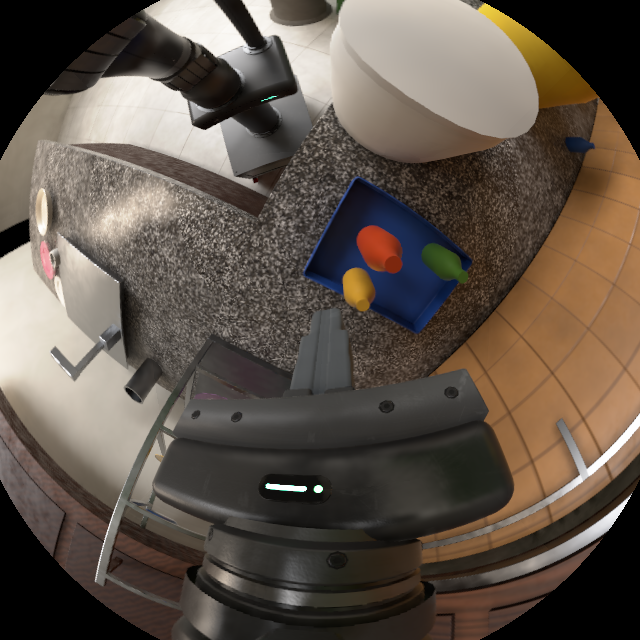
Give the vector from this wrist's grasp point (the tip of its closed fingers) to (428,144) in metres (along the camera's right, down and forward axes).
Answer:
(0.153, -0.259, 0.059)

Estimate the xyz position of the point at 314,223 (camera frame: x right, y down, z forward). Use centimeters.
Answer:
(-1.3, -22.8, 47.5)

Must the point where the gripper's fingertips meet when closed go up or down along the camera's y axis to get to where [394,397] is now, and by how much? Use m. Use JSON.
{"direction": "down", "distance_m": 0.023}

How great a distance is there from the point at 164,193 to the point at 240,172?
0.62 metres

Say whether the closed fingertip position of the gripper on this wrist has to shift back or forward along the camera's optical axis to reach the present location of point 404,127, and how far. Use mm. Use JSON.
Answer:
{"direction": "forward", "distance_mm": 38}

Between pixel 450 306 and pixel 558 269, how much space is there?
15.46 inches

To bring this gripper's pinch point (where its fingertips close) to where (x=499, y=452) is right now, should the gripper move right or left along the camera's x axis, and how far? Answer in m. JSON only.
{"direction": "right", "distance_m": 0.038}

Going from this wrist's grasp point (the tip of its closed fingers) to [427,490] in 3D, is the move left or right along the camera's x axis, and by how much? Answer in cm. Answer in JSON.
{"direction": "right", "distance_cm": 1.7}

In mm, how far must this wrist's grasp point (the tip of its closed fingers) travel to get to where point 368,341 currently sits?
519

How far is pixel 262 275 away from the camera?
0.55 metres

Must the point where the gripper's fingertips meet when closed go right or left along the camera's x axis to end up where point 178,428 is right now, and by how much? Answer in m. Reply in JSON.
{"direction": "left", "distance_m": 0.062}

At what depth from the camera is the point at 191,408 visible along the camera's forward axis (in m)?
0.07

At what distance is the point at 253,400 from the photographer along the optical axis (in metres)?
0.07

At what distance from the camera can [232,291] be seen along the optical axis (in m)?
0.58

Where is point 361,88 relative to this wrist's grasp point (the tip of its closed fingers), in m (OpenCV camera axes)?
(0.046, -0.298, 0.002)

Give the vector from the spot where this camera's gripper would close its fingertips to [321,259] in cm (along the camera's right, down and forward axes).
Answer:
(-0.3, -15.0, 36.4)

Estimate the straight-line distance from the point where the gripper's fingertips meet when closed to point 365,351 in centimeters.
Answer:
54.4

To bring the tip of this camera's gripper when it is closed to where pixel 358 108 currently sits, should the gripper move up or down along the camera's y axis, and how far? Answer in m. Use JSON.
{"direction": "up", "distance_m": 0.319}

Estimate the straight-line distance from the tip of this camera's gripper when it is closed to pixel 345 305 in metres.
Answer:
0.44

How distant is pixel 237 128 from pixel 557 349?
60.34 inches
